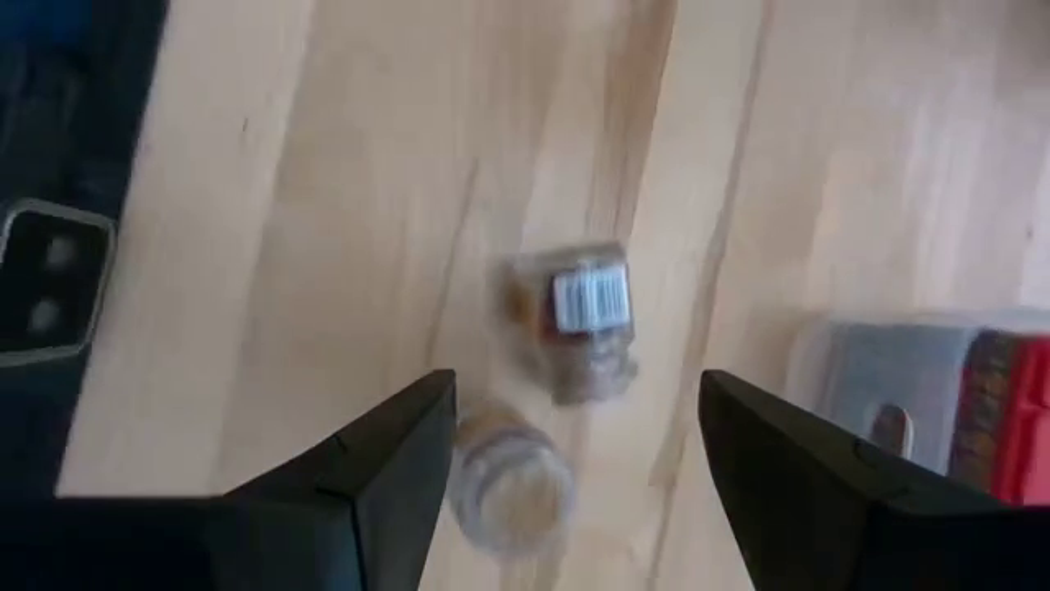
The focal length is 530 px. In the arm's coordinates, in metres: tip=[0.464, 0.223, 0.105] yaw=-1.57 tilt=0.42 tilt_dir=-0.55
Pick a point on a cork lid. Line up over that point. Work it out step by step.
Cork lid: pixel (511, 476)
Spot straight below the gripper: (492, 341)
Error right in the picture ≈ -0.003 m
Error up in the picture ≈ -0.036 m
Picture right, in the arm's axes = (cos(yaw), sin(yaw)) = (cos(-1.57), sin(-1.57)) = (0.001, -1.000)
Picture up, in the arm's axes = (-sin(yaw), cos(yaw)) = (1.000, 0.001)
Move = error right × picture right + error up × picture up = -0.003 × (0.001, -1.000) + (-0.036) × (1.000, 0.001) = (-0.036, 0.003) m
Target = tip + move = (0.464, 0.223) + (-0.036, 0.003) = (0.428, 0.226) m
Distance to move = √((-0.036)² + 0.003²) = 0.036 m
Lined up to begin with (within 0.02 m)? 0.036 ≥ 0.02, so no
